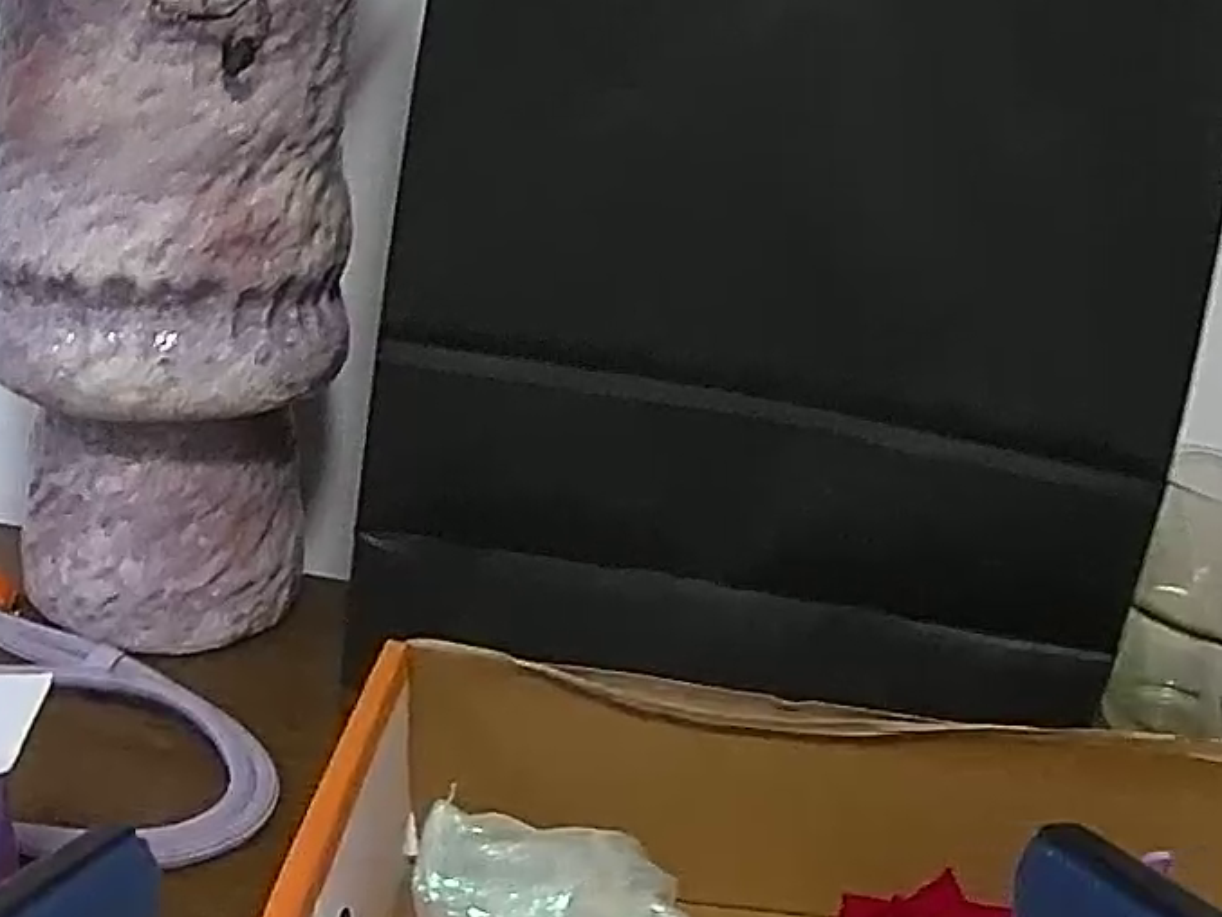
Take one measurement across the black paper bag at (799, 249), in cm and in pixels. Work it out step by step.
Physical size ≈ 24.7 cm
Endpoints: (401, 182), (1201, 317)
Size in the image = sqrt((1201 - 401)^2 + (317 - 182)^2) = 811 px
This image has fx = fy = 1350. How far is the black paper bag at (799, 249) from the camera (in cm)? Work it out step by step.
Distance = focal length * physical size / size in the image = 1350 * 24.7 / 811 = 41.1 cm
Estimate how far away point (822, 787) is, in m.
0.358
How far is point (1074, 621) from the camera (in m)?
0.420
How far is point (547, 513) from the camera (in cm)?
43.2
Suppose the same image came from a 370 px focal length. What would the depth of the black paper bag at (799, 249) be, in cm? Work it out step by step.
Distance = focal length * physical size / size in the image = 370 * 24.7 / 811 = 11.3 cm
